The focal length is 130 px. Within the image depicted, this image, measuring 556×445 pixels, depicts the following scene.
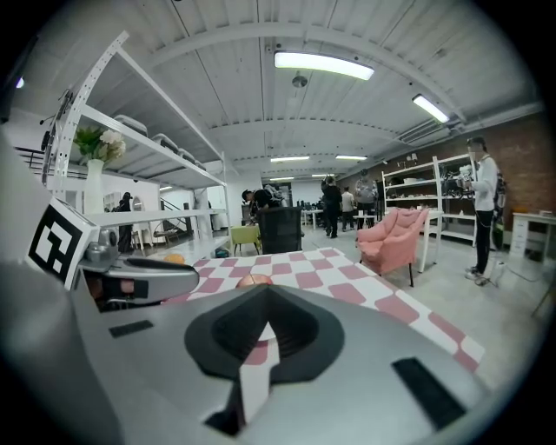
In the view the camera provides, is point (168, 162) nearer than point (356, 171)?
Yes

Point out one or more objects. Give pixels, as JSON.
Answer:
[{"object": "apple", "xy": [254, 281]}]

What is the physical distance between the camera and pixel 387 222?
1445 mm

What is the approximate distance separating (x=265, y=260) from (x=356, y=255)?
226.6 centimetres

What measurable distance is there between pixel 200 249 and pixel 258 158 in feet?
12.44

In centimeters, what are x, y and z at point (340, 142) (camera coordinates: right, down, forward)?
(205.5, -244.7, 346.1)

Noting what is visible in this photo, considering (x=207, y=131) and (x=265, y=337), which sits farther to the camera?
(x=207, y=131)

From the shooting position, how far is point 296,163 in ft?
15.54

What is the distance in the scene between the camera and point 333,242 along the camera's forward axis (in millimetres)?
3051

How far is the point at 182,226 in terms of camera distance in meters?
4.82

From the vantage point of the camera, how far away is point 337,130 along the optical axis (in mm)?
2735

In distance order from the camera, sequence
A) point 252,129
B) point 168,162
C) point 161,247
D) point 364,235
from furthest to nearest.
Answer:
point 161,247 > point 252,129 > point 364,235 > point 168,162

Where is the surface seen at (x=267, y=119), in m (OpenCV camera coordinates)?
(-0.155, -2.152, 2.351)

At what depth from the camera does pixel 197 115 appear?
1802 millimetres

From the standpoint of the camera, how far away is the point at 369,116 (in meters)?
2.09

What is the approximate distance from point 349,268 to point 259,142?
12.363ft

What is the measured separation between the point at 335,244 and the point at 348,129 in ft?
9.46

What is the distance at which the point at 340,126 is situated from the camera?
2570mm
